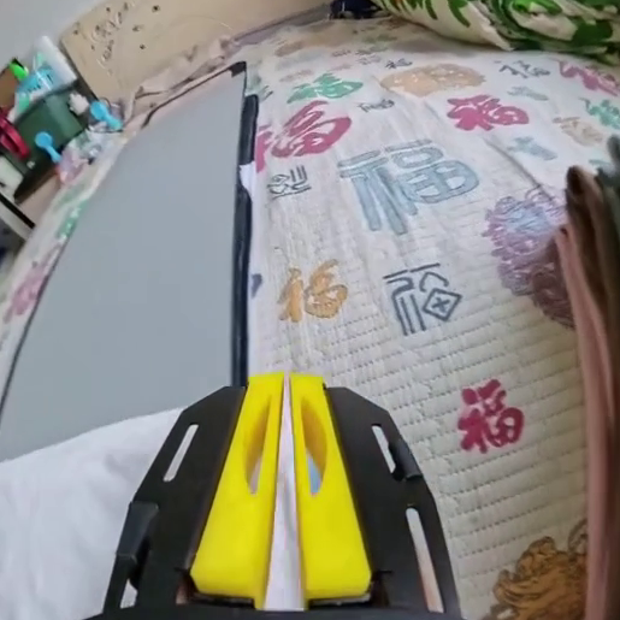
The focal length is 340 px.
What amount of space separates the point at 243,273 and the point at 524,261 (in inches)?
11.95

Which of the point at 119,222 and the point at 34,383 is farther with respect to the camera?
the point at 119,222

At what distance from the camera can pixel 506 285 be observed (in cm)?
29.3

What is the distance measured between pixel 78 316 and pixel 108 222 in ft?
0.934

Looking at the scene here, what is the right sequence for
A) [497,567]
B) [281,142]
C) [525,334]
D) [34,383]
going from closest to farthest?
[497,567]
[525,334]
[34,383]
[281,142]

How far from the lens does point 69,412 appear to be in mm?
349

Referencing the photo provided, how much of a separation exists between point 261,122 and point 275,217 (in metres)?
0.381

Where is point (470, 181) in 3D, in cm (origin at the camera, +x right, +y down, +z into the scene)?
(19.6, -16.4, 38.8)

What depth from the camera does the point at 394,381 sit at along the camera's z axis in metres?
0.275

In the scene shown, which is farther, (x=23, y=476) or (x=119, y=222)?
(x=119, y=222)

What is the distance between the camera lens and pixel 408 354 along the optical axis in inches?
11.22

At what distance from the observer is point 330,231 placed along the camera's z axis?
40.2 cm

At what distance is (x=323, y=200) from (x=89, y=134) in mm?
1762

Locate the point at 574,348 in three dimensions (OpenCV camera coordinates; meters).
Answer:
(0.224, 0.020, 0.239)

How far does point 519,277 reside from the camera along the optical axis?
0.962 ft

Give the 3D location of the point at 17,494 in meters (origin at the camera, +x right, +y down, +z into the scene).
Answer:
(-0.375, 0.215, 0.283)

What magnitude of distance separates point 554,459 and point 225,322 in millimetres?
330

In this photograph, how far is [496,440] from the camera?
0.728ft

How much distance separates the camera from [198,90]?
46.94 inches

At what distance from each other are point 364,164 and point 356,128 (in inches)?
5.06

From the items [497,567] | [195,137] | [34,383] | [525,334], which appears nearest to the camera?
[497,567]

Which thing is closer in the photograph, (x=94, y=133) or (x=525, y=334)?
(x=525, y=334)

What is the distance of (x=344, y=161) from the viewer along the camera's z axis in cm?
48.6
